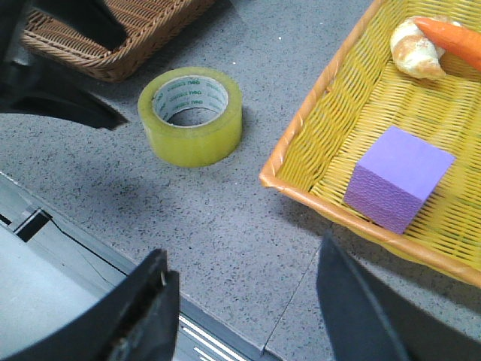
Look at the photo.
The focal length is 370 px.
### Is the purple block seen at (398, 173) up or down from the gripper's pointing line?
Shift down.

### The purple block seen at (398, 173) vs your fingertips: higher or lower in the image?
The purple block seen at (398, 173) is higher in the image.

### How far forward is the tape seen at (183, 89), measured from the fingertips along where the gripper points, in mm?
Around 337 mm forward.

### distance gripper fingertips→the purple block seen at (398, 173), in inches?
Close to 9.0 in.

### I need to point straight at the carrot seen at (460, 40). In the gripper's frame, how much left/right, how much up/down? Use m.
Move 0.240 m right and 0.062 m up.

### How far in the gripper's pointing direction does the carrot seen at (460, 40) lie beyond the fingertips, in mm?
Around 340 mm to go.

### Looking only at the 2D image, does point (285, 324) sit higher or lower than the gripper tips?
In the 2D image, point (285, 324) appears lower than the gripper tips.

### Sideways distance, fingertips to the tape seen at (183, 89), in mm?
Approximately 70 mm left.

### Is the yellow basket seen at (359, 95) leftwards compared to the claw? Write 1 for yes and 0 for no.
0

